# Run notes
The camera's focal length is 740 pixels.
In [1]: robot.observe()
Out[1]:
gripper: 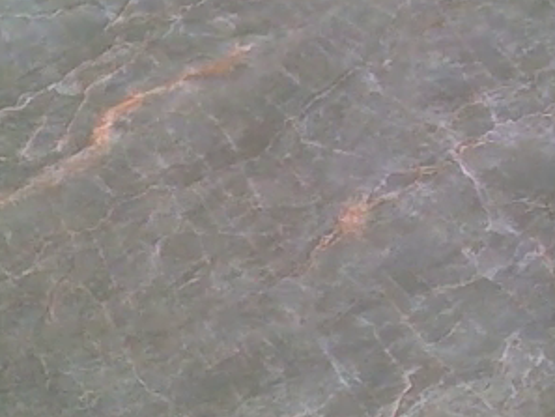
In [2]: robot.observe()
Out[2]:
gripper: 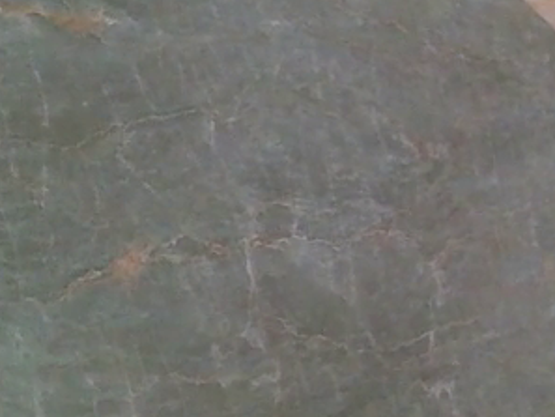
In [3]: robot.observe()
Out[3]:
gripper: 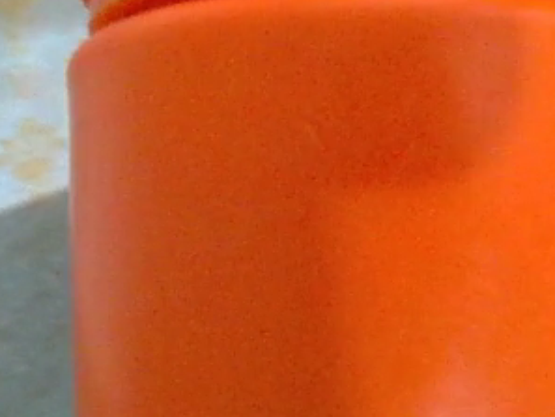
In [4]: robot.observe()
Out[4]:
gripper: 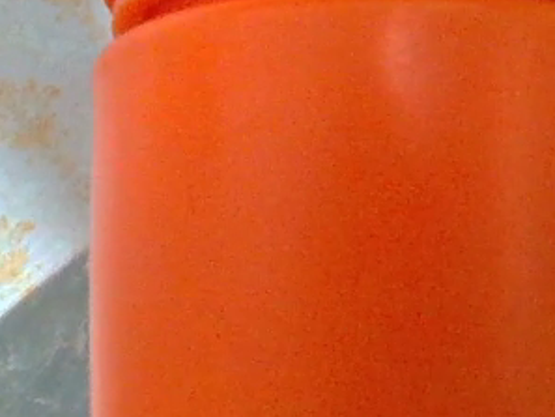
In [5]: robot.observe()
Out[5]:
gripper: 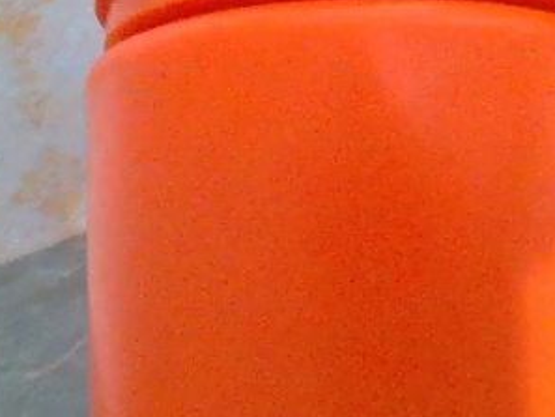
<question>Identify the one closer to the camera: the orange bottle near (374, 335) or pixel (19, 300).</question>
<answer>The orange bottle near (374, 335).</answer>
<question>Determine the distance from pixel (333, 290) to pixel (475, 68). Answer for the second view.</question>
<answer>Roughly 26.2 centimetres in a straight line.</answer>
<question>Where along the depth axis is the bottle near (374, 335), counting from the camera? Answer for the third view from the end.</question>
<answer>4.8 centimetres from the camera.</answer>
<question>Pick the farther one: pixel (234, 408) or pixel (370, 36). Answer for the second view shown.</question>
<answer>Pixel (370, 36), it's more distant.</answer>
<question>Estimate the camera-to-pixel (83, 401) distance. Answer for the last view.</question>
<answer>Close to 38.2 centimetres.</answer>
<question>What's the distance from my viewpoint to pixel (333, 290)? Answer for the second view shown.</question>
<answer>Approximately 37.2 centimetres.</answer>
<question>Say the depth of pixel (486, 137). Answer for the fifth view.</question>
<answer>Its depth is about 5.0 centimetres.</answer>
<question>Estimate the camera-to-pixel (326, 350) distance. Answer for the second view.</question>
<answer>Depth: 35.7 centimetres.</answer>
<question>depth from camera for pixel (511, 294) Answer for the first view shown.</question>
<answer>The camera is 30.1 centimetres from pixel (511, 294).</answer>
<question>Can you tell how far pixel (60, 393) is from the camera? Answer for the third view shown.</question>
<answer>Its depth is about 41.6 centimetres.</answer>
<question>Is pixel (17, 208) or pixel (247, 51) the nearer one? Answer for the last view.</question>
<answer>Pixel (247, 51) is in front.</answer>
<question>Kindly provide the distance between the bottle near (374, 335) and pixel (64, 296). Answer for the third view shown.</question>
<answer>46.6 centimetres or so.</answer>
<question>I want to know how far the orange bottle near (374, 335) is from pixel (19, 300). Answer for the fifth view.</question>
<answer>approx 45.7 centimetres</answer>
